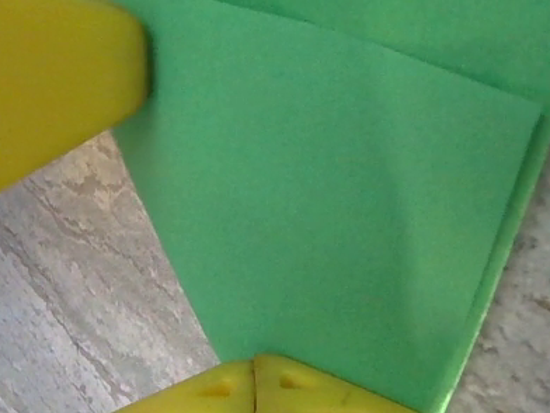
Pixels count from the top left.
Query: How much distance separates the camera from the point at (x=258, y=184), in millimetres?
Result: Depth: 83 millimetres.
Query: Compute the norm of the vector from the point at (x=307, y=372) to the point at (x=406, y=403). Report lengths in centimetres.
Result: Estimated: 1.5 centimetres.
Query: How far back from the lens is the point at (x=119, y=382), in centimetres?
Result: Around 12.7 centimetres.
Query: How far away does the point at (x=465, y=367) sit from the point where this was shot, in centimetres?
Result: Estimated at 7.3 centimetres.
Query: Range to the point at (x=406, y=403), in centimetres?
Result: Estimated at 7.7 centimetres.
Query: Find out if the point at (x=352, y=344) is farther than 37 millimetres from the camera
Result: Yes.
